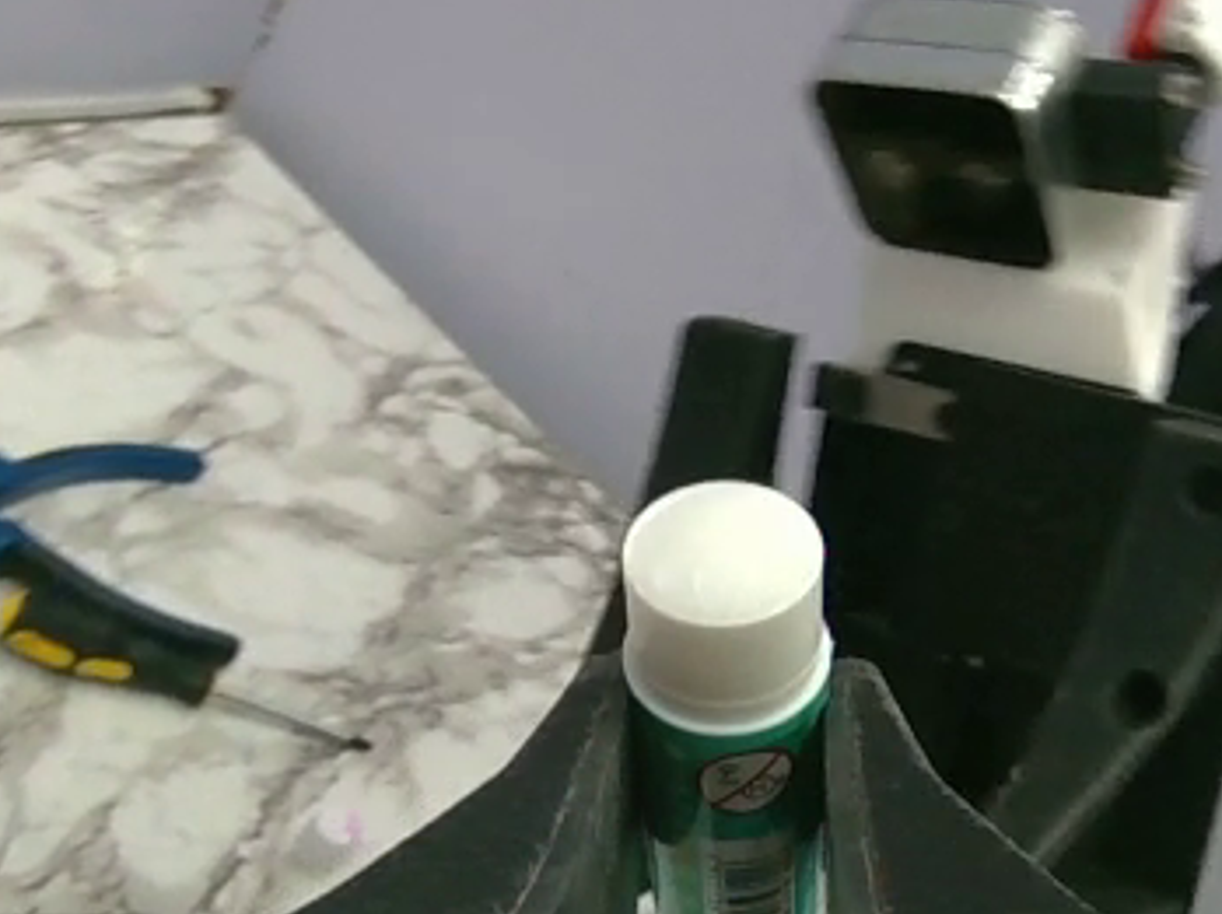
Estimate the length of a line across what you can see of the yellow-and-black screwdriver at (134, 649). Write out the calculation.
Real size ≈ 15.2 cm
Edges: (12, 596), (358, 748)
Apparent size = √((358 − 12)² + (748 − 596)²) = 378 px
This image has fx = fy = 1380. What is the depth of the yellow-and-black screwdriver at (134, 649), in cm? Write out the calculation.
Depth = focal length × real size ÷ apparent size = 1380 × 15.2 ÷ 378 = 55.5 cm
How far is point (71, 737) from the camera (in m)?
0.517
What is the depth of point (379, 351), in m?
0.820
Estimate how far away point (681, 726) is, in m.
0.127
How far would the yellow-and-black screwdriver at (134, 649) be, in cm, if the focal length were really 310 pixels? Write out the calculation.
Depth = focal length × real size ÷ apparent size = 310 × 15.2 ÷ 378 = 12.5 cm
